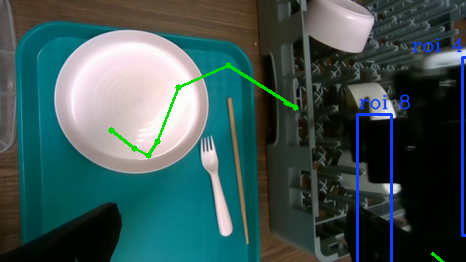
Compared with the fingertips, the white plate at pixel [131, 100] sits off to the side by 14 cm left.
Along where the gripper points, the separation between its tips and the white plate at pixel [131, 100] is 23 cm.
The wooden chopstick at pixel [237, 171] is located 29 cm from the end effector's fingertips.
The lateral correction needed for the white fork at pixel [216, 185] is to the left.
